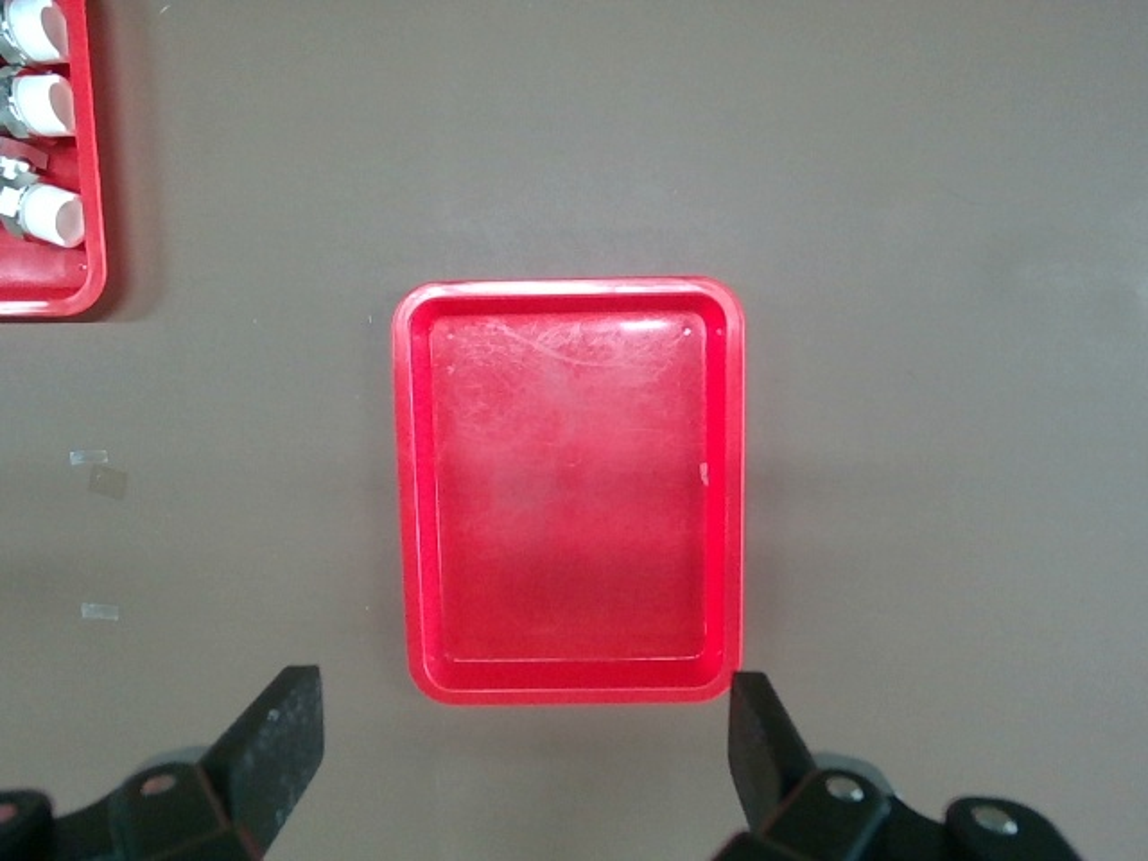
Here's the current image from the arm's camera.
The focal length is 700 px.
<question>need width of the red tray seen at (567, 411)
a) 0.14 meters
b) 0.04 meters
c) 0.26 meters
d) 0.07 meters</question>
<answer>c</answer>
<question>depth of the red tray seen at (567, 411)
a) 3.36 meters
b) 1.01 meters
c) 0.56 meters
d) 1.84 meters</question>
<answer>c</answer>
